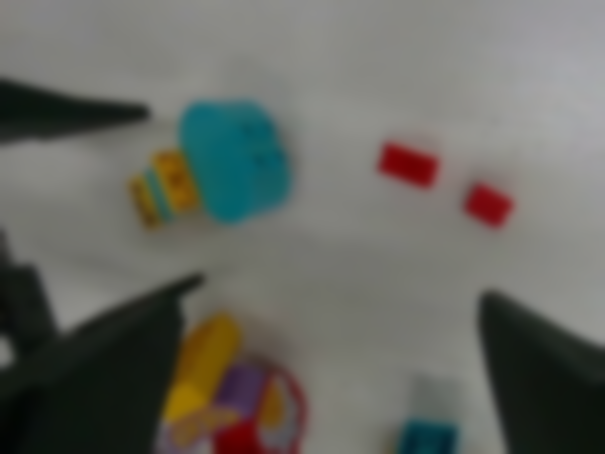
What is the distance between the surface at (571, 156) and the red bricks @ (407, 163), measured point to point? approx. 8.2 centimeters
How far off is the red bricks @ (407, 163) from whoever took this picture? approx. 26.8 centimeters
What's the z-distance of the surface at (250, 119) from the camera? approx. 26.6 centimeters
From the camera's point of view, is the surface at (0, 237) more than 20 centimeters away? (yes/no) yes
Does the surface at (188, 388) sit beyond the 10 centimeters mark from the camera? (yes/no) yes
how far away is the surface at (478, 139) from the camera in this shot approx. 26.3 centimeters
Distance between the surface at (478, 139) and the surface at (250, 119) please approx. 11.9 centimeters
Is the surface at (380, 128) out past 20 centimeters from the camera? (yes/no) yes
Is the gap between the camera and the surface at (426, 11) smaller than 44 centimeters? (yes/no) yes
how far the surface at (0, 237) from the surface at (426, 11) approx. 24.1 centimeters
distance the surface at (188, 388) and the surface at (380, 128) approx. 17.6 centimeters
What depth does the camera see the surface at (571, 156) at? approx. 24.7 centimeters
